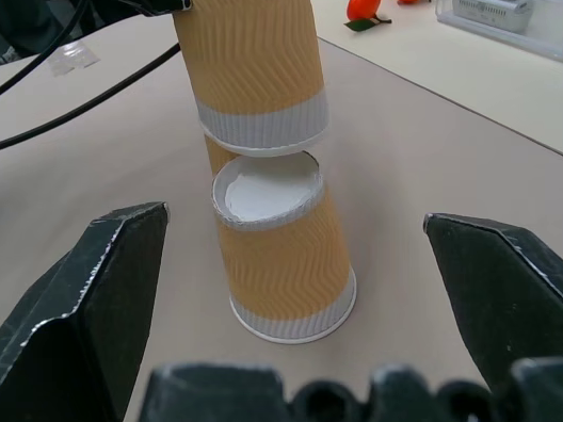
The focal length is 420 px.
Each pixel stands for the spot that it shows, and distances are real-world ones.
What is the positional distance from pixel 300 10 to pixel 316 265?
0.106 m

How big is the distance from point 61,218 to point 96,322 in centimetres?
29.8

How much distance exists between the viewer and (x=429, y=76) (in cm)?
38.5

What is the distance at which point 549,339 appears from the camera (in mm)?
65

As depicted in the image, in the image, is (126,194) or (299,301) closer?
(299,301)

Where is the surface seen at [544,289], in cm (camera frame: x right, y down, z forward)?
(4.0, 1.2, 6.5)

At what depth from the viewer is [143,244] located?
0.262ft

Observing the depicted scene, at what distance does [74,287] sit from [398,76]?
391mm

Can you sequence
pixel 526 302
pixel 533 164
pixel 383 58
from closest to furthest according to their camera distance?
pixel 526 302 → pixel 533 164 → pixel 383 58

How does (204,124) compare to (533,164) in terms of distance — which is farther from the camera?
(533,164)

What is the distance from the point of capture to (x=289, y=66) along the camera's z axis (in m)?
0.159

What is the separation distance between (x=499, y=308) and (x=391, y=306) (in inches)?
6.09

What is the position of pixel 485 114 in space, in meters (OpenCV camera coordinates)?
(0.158, -0.075, 0.328)

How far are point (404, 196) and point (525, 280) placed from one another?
0.216 metres

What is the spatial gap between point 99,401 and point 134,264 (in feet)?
0.073

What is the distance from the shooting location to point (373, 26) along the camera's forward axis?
1.580ft

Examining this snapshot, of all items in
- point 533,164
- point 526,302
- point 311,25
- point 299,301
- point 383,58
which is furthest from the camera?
point 383,58

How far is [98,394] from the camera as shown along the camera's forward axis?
0.063 meters

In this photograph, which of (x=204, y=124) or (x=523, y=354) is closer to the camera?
(x=523, y=354)

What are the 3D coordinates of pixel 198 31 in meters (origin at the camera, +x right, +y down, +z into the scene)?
(-0.030, -0.066, 0.152)

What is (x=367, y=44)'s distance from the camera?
0.452 m

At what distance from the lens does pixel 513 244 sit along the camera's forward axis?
0.073 m

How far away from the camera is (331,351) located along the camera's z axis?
214 millimetres
